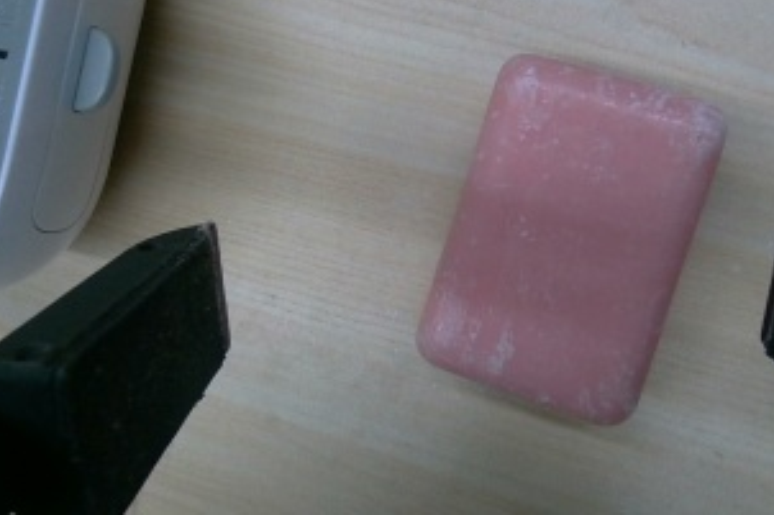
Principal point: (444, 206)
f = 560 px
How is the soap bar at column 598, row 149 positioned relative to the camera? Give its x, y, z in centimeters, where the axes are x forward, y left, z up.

12.1, -3.3, 1.2

